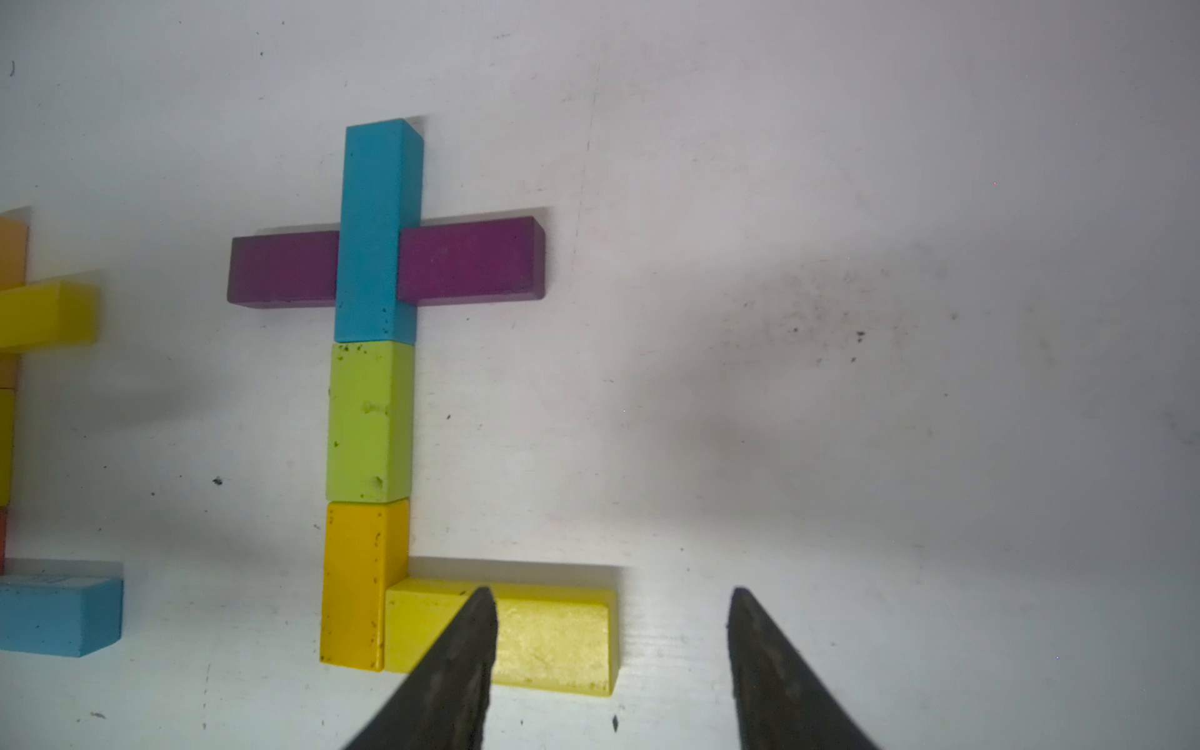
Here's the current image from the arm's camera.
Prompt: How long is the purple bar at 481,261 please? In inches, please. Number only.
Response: 2.4

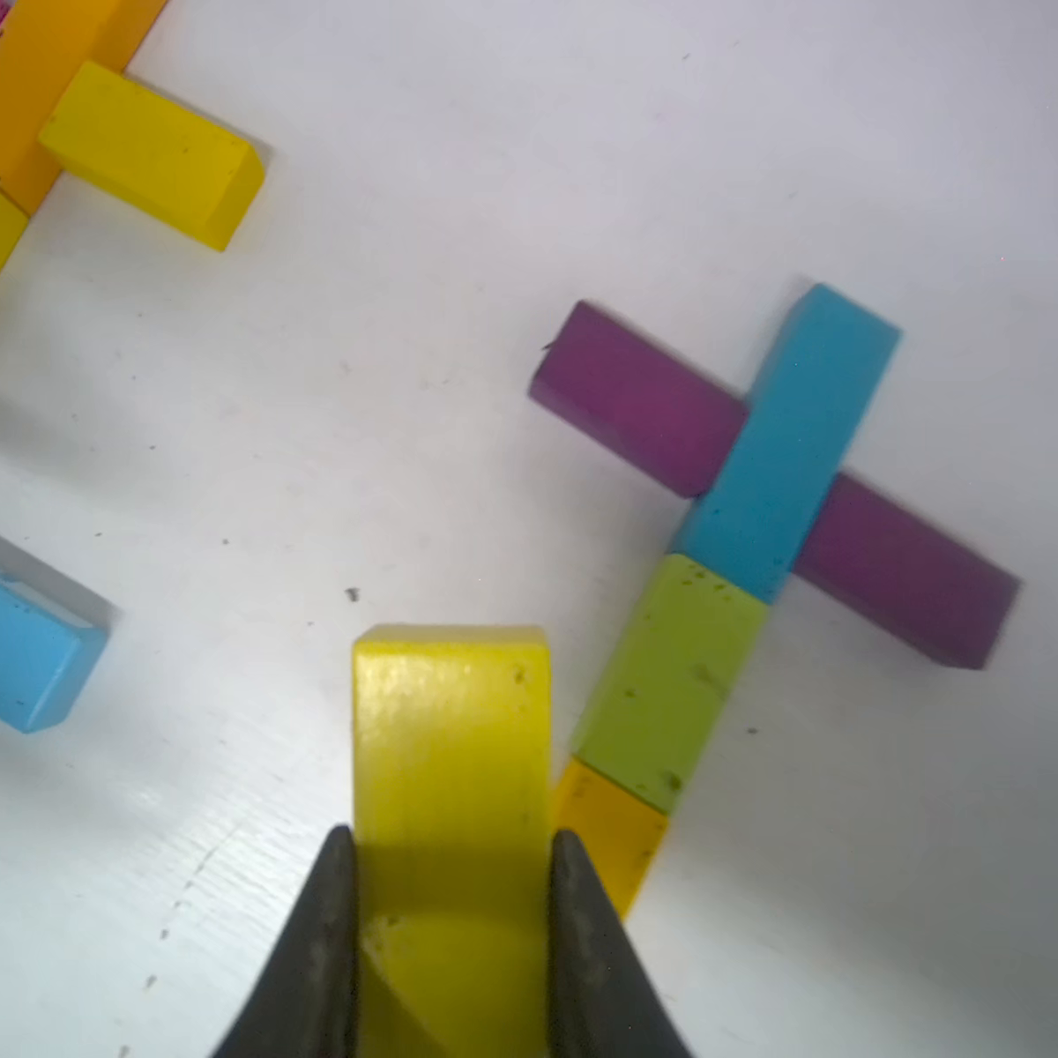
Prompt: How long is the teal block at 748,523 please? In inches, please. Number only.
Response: 3.5

